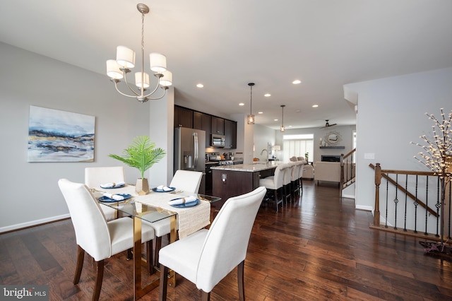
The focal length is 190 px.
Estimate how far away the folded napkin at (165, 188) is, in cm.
216.4
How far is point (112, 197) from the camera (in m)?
1.773
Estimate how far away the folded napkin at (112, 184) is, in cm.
227.3
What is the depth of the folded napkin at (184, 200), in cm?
163.3
